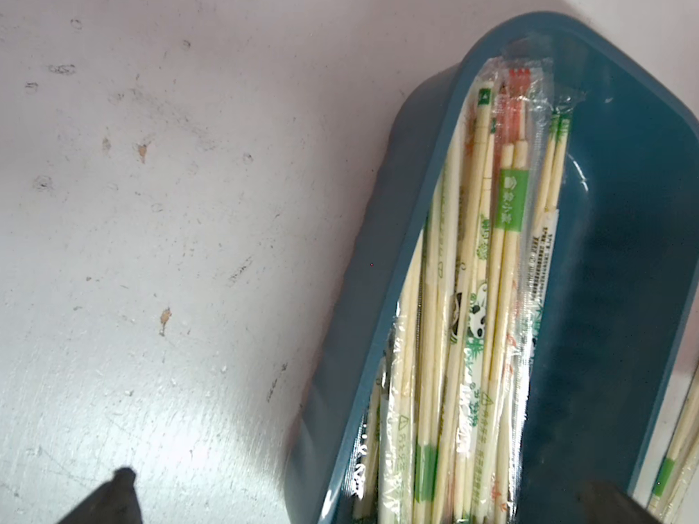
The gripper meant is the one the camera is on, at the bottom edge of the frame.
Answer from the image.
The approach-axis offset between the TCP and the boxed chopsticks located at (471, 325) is 123 mm.
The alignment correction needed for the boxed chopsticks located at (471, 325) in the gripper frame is 58 mm right and 45 mm down.
